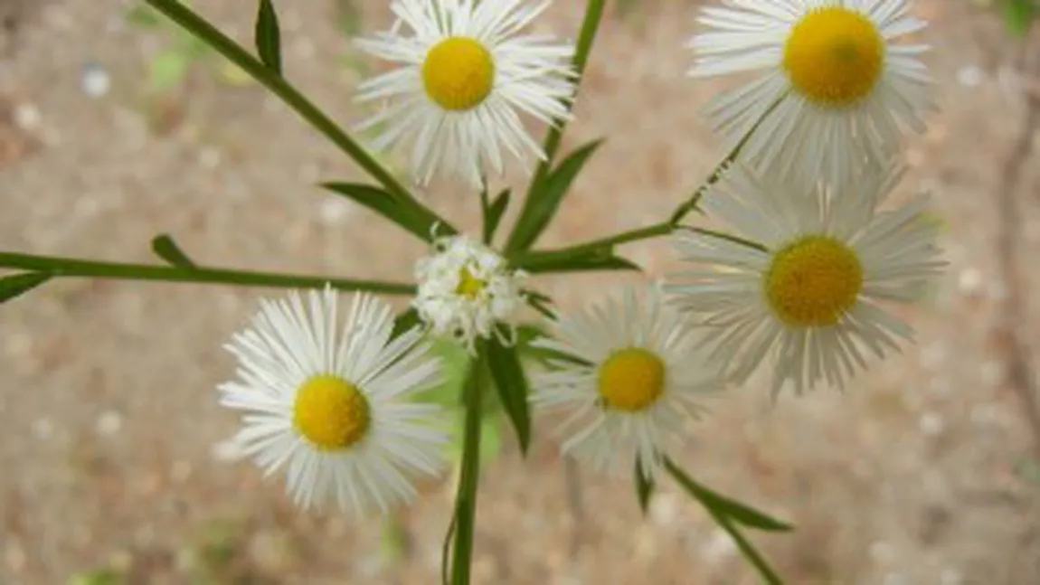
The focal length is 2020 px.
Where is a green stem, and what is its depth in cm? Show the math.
Location: (601, 242)
Edge pixels: (515, 261), (672, 228)
Apparent size = sqrt((672 - 515)^2 + (261 - 228)^2) = 160 px
True size: about 1.1 cm
Distance from the camera = focal length * true size / apparent size = 2020 * 1.1 / 160 = 13.9 cm
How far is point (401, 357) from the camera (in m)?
0.136
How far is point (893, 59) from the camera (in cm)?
13.1
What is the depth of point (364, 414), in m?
0.137
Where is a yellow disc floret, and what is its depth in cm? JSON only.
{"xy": [834, 56], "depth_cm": 12.9}
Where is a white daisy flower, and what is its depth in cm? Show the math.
Location: (806, 276)
Edge pixels: (677, 300), (937, 250)
Apparent size = sqrt((937 - 677)^2 + (300 - 250)^2) = 265 px
True size: about 1.8 cm
Distance from the camera = focal length * true size / apparent size = 2020 * 1.8 / 265 = 13.7 cm
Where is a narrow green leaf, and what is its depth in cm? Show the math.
Location: (726, 504)
Edge pixels: (665, 466), (789, 531)
Apparent size = sqrt((789 - 665)^2 + (531 - 466)^2) = 140 px
True size: about 1.1 cm
Distance from the camera = focal length * true size / apparent size = 2020 * 1.1 / 140 = 15.9 cm
